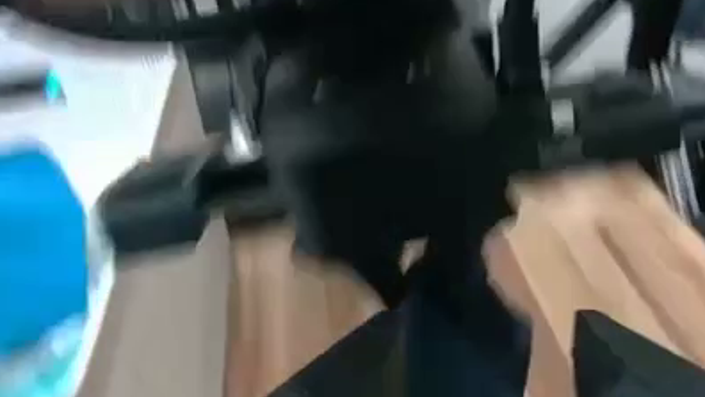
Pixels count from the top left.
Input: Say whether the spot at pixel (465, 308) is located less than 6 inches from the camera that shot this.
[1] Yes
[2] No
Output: [2]
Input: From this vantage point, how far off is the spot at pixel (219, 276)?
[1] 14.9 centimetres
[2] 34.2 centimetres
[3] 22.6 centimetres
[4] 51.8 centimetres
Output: [4]
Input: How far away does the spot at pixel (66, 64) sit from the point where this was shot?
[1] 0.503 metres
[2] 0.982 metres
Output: [1]
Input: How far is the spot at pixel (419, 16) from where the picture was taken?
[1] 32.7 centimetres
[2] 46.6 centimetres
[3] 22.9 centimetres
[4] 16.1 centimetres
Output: [4]
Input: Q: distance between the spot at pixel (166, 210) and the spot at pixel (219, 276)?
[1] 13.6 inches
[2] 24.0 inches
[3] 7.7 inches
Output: [1]
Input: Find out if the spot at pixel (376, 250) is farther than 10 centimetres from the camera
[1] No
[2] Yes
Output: [2]
